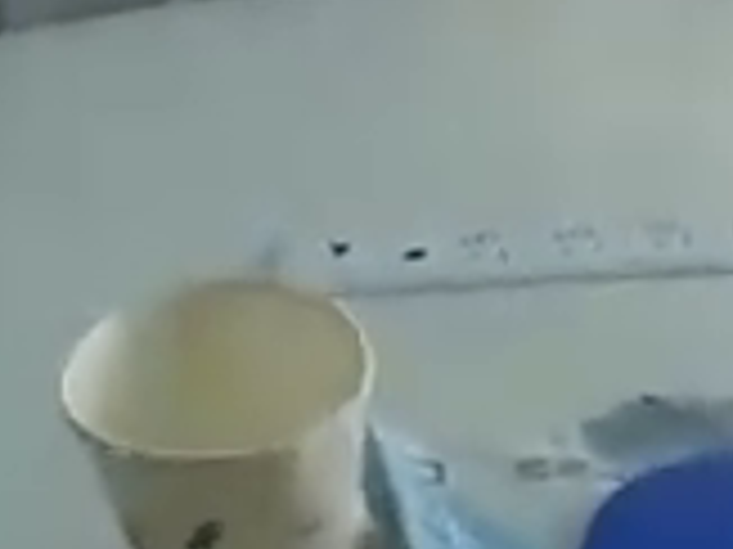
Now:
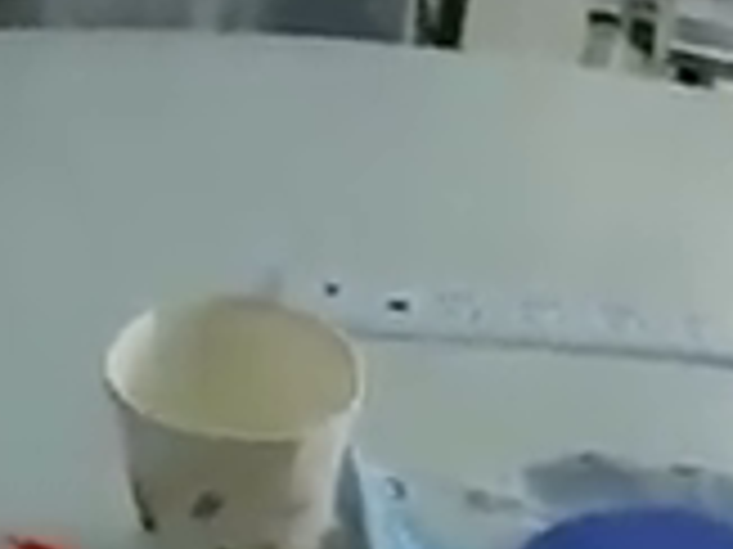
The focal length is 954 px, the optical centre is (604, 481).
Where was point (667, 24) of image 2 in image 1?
out of view
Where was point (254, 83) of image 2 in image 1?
[233, 48]
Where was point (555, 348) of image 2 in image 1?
[596, 278]
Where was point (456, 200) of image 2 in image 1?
[465, 133]
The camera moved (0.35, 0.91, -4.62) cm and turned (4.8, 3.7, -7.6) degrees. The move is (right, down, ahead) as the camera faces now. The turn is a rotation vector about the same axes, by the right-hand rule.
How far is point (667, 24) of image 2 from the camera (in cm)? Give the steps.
Match in image 1: out of view, so can't triangulate
Depth: about 301.5 cm
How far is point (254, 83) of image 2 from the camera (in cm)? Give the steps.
Match in image 1: (233, 48)
Lens distortion: too large to triangulate
Depth: about 69.7 cm
